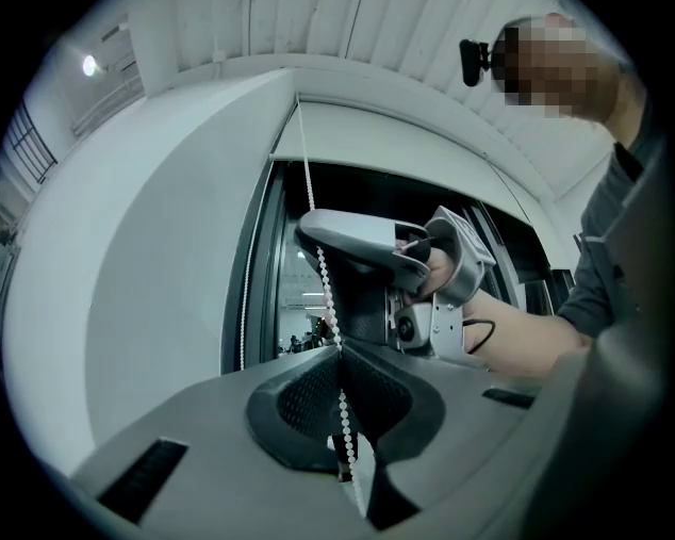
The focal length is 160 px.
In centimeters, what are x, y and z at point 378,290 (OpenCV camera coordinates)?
(3.7, 1.8, 14.1)

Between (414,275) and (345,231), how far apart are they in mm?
64

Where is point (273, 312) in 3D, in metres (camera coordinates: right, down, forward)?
(-0.154, 0.102, 0.363)

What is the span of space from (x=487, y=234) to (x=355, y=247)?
757 millimetres

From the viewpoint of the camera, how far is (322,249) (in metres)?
0.124

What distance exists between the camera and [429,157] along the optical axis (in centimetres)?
60.7

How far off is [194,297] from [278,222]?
1.013 feet

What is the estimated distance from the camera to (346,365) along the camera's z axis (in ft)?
0.315

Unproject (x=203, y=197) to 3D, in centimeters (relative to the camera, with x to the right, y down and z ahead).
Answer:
(-19.8, -10.6, 18.5)

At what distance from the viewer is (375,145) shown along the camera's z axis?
539 mm

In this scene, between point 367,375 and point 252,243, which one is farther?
point 252,243

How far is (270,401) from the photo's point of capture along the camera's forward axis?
4.5 cm

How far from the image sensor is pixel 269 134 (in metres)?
0.428

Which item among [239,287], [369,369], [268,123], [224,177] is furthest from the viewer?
[268,123]

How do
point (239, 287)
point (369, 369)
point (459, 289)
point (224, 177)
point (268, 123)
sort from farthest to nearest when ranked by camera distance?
1. point (268, 123)
2. point (239, 287)
3. point (224, 177)
4. point (459, 289)
5. point (369, 369)

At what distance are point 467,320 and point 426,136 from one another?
1.188m

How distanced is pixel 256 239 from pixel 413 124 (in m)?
1.292

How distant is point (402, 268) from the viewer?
4.68 inches

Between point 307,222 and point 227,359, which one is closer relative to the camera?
point 307,222

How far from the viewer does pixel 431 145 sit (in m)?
0.703

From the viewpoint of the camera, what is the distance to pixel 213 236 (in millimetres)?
224

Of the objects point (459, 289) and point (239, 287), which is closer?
point (459, 289)

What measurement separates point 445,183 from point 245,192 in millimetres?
689
